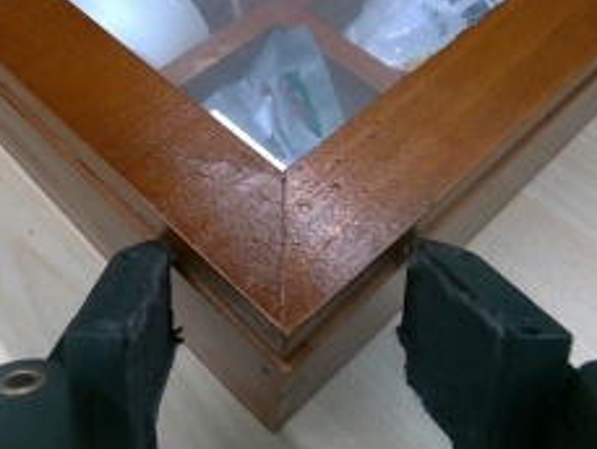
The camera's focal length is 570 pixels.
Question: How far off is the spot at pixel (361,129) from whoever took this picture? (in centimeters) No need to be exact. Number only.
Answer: 9

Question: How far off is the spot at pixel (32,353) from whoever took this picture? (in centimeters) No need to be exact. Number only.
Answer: 14

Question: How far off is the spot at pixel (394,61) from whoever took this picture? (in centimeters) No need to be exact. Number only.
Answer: 14

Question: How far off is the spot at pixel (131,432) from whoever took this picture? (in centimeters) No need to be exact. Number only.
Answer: 7

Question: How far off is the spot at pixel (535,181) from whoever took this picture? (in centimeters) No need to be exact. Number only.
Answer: 18

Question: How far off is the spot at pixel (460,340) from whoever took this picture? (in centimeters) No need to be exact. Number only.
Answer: 8

